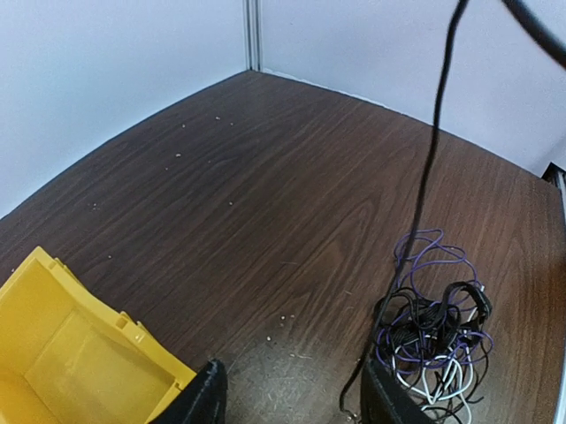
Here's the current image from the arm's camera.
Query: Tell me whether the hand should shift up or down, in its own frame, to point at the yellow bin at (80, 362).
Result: down
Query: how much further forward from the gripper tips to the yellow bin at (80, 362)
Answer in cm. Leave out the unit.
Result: 6.2
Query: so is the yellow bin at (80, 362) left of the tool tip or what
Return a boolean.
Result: True
